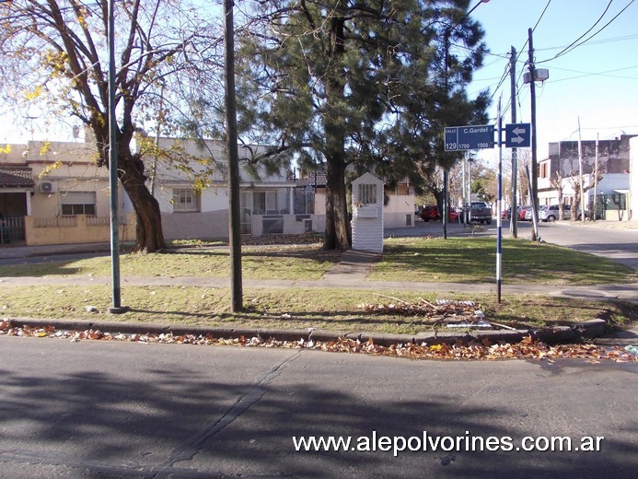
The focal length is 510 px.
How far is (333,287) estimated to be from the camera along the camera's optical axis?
10688mm

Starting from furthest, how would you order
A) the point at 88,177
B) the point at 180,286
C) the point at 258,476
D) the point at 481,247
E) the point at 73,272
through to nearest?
the point at 88,177
the point at 481,247
the point at 73,272
the point at 180,286
the point at 258,476

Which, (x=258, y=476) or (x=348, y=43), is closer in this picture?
(x=258, y=476)

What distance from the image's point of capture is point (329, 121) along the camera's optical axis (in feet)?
40.3

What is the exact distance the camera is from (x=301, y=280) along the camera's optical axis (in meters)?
11.7

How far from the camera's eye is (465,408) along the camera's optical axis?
4902mm

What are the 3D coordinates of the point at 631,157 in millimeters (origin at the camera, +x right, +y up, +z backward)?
(26180, 6835, -43000)

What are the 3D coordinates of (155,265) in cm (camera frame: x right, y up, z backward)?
(-461, -74, -1441)

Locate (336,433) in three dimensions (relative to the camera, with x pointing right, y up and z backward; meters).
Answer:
(0.15, -1.65, -4.38)

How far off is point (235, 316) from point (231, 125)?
10.5 feet

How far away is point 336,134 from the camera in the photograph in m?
12.4

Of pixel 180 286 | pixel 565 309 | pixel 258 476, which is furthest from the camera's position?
pixel 180 286

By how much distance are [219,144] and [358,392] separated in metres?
11.5

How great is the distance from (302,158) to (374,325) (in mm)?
7644

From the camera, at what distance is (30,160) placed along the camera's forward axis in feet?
92.4

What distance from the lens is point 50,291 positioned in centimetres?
1111

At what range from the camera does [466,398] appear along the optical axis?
5172mm

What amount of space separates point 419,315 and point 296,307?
214 cm

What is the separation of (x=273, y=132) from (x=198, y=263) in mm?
4225

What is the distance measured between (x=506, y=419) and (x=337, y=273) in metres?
8.19

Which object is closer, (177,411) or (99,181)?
(177,411)

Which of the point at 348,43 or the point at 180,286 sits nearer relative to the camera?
the point at 180,286

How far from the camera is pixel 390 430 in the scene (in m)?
4.42
